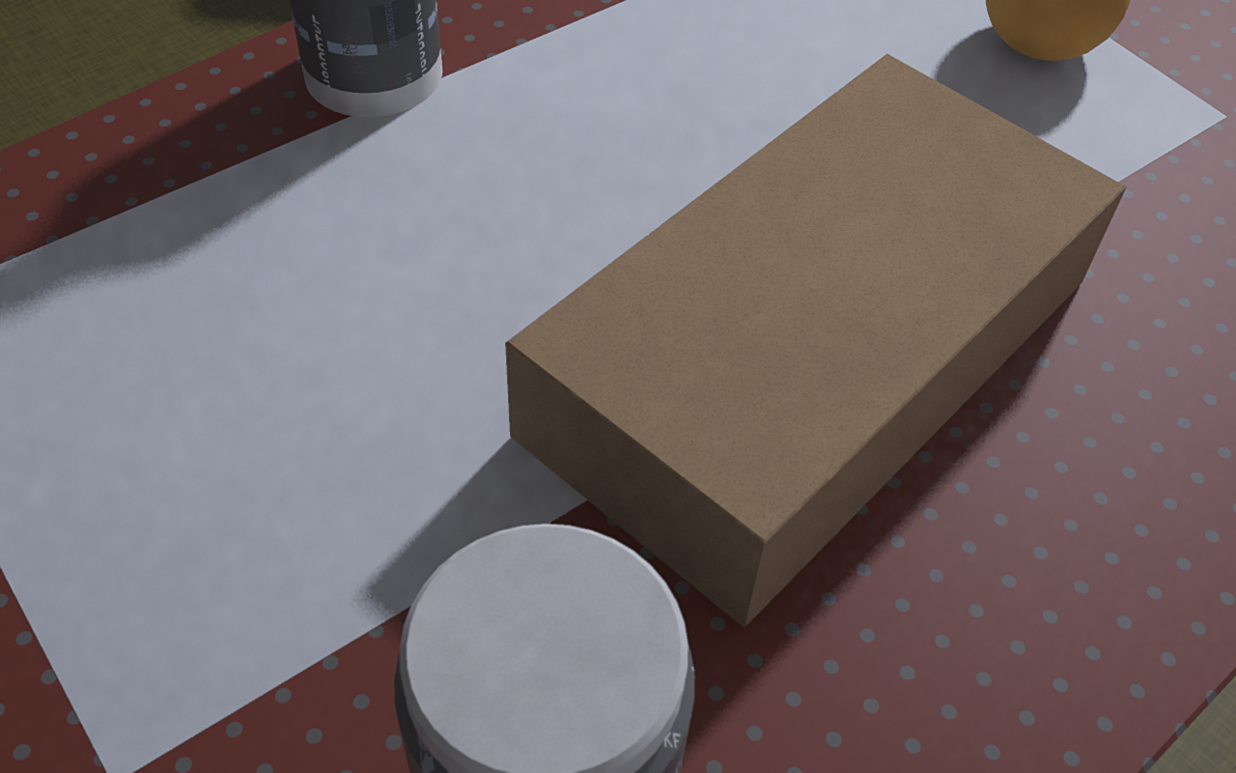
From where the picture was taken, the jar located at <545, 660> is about 0.331 m away.
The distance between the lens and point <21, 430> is 0.522 m.
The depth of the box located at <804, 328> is 0.490 m.
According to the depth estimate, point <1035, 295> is 0.531 m from the camera.
